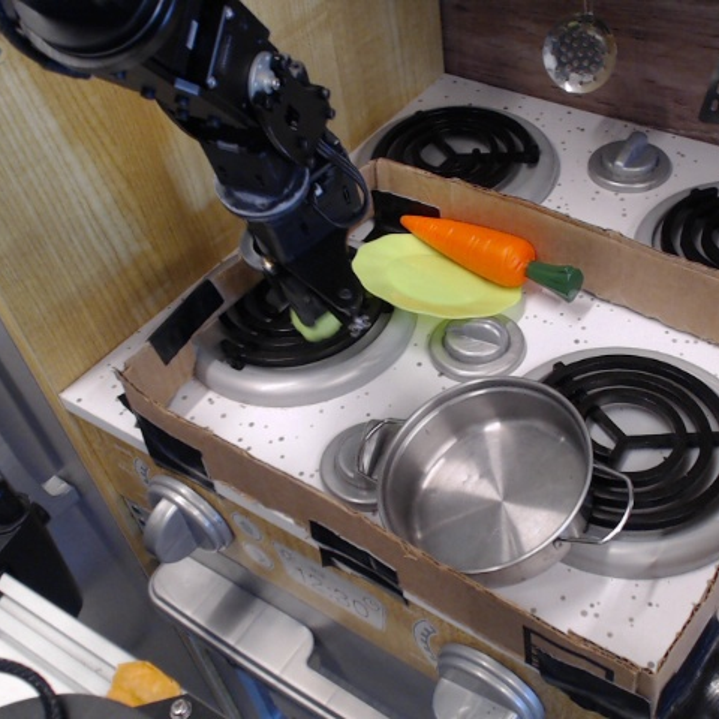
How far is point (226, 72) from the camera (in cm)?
29.4
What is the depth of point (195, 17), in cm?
27.8
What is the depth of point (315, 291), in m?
0.403
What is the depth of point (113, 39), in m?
0.238
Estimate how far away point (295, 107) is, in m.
0.336
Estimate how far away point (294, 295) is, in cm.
42.0
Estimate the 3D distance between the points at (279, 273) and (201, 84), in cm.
17.2
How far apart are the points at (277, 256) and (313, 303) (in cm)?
3.0
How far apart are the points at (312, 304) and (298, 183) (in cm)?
6.5
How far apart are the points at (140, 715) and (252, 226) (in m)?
0.207
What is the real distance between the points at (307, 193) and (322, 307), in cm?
6.8
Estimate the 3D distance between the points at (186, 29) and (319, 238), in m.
0.142
